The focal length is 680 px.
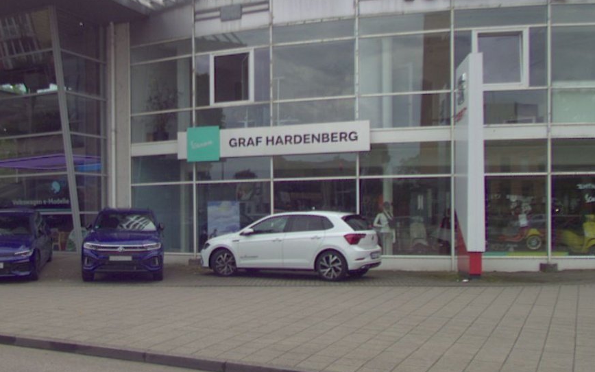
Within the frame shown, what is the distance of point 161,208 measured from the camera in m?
20.7

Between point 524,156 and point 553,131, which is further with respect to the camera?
point 524,156

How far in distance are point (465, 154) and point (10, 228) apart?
11017 millimetres

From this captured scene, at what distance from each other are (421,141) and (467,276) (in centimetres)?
353

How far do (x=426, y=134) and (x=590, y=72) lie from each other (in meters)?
5.94

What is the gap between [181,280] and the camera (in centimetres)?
1492

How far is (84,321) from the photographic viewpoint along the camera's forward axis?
9138 millimetres

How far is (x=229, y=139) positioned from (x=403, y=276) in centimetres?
557

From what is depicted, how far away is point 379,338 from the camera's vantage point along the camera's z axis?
860 centimetres

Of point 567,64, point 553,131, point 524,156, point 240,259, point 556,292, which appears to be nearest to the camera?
point 556,292

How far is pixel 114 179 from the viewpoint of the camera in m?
19.5

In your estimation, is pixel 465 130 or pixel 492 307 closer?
pixel 492 307

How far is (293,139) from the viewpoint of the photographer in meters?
17.9

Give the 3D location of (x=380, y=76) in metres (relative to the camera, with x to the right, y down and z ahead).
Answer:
(2.09, -2.82, 19.33)

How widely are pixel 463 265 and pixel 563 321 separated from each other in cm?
627

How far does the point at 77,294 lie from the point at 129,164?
7728mm

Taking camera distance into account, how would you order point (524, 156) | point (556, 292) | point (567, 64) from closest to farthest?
1. point (556, 292)
2. point (524, 156)
3. point (567, 64)

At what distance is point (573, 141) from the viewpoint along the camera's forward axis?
18.5m

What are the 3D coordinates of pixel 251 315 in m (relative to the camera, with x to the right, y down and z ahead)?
(-0.69, 1.85, 10.07)

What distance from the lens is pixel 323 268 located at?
14.5m

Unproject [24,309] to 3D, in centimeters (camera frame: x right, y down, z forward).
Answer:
(-430, 190, 1021)

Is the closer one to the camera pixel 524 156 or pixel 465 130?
pixel 465 130

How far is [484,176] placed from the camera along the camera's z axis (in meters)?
15.3
